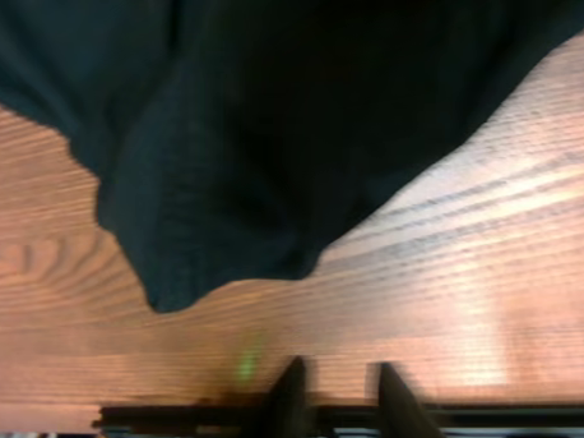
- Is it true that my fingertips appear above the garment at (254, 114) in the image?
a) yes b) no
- b
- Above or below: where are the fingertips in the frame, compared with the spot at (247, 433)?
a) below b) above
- b
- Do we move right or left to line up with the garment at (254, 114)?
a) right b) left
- b
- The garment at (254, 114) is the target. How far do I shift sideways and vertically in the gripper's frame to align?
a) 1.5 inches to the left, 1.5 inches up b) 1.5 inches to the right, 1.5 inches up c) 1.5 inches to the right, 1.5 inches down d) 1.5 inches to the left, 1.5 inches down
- a
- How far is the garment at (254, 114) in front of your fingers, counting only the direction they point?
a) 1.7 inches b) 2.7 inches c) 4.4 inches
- c
